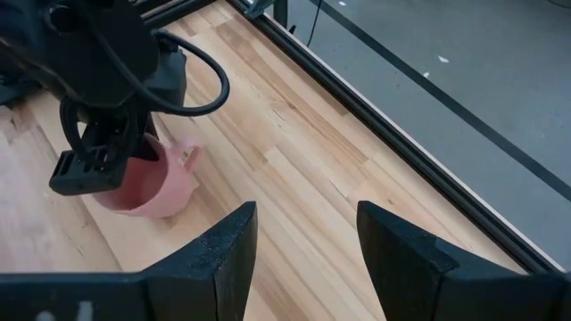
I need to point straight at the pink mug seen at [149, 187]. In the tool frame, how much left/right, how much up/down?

left 7.0 inches, then down 3.9 inches

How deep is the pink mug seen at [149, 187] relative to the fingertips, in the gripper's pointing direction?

9.1 inches

